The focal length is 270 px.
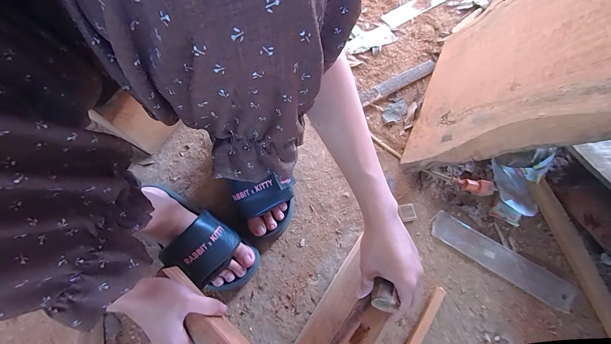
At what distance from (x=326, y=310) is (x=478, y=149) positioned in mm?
336

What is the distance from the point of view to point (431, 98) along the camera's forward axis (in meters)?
0.610

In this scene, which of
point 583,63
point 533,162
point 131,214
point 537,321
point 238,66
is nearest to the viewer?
point 238,66

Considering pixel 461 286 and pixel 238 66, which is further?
pixel 461 286

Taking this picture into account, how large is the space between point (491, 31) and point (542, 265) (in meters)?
0.464

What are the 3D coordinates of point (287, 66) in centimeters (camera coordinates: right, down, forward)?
(-0.9, -5.5, 14.3)

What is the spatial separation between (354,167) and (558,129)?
238 mm

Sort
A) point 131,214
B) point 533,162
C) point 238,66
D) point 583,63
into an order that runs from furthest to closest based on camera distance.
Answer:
point 533,162
point 583,63
point 131,214
point 238,66

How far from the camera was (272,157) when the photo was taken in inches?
9.81

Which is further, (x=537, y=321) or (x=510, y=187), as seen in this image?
(x=510, y=187)

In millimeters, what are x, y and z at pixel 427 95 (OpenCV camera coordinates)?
(282, -178, 632)

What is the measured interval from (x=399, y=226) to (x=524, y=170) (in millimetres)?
388

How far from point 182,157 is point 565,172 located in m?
0.794

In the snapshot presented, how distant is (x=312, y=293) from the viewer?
0.482 meters

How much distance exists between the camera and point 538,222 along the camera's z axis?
0.549m

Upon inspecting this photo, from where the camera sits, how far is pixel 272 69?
0.143m

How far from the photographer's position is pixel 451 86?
0.573 m

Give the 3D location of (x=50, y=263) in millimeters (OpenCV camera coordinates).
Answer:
(-160, 57, 171)

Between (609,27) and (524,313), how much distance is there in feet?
1.484

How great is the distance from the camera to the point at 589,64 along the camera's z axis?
323 mm

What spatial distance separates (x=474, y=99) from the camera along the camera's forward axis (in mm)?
475

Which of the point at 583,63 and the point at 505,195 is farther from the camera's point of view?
the point at 505,195

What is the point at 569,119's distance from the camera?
1.017 feet
